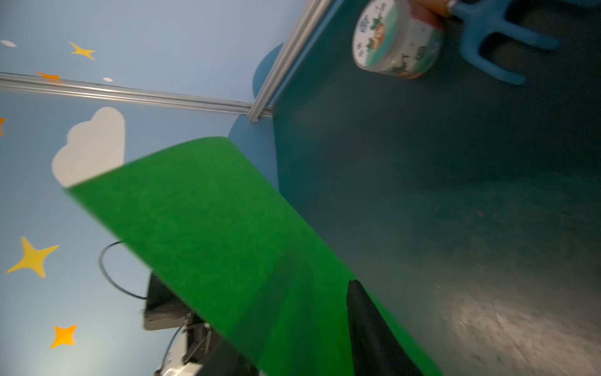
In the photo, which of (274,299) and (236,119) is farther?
(236,119)

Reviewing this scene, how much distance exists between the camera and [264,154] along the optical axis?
0.854 metres

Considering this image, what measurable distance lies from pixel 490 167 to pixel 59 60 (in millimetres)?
996

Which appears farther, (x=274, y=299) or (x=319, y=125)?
(x=319, y=125)

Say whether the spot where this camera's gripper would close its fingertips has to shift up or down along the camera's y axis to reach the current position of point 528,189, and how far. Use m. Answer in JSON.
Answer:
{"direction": "up", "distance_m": 0.036}

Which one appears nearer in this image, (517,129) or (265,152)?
(517,129)

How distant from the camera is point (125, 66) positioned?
619mm

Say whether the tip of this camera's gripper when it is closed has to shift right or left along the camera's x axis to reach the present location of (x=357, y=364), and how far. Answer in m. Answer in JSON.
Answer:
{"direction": "right", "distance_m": 0.021}

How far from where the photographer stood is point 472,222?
249 millimetres

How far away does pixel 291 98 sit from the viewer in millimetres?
675

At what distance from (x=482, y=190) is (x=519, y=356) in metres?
0.162

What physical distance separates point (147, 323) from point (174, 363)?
0.074 metres

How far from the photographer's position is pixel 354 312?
0.252 feet

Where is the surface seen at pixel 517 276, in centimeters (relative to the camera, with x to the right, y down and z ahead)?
(22.0, 9.8, 21.5)

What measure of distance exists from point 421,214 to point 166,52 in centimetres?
71.7

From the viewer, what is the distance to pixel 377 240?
0.379 m

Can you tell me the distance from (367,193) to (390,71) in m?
0.196

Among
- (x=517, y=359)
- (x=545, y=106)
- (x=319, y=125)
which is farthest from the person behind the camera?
(x=319, y=125)

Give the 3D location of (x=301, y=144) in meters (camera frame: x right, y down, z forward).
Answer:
(-0.003, -0.085, 0.627)

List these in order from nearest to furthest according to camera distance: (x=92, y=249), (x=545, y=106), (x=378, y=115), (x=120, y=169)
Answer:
(x=120, y=169) → (x=545, y=106) → (x=378, y=115) → (x=92, y=249)

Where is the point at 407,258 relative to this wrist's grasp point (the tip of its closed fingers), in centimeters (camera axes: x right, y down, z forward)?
(16.4, 7.0, 23.2)

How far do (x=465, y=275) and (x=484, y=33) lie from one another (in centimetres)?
25.7

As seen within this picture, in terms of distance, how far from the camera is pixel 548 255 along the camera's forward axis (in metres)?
0.196

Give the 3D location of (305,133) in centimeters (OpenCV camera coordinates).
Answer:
(0.9, -11.1, 60.0)

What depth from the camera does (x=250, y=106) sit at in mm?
835

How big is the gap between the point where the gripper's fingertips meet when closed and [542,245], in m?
0.252

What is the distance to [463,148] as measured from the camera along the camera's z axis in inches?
10.01
